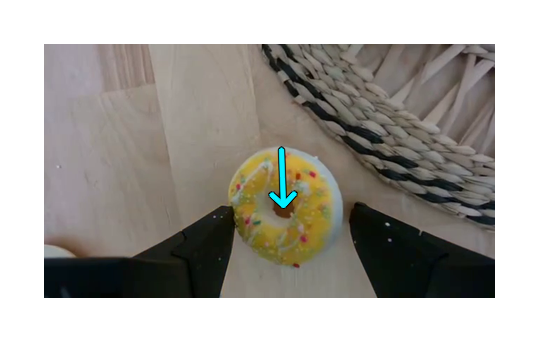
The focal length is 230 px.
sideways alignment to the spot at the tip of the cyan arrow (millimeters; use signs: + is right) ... -5
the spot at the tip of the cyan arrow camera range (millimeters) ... 94
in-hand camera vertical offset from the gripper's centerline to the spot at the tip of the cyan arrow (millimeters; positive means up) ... +10
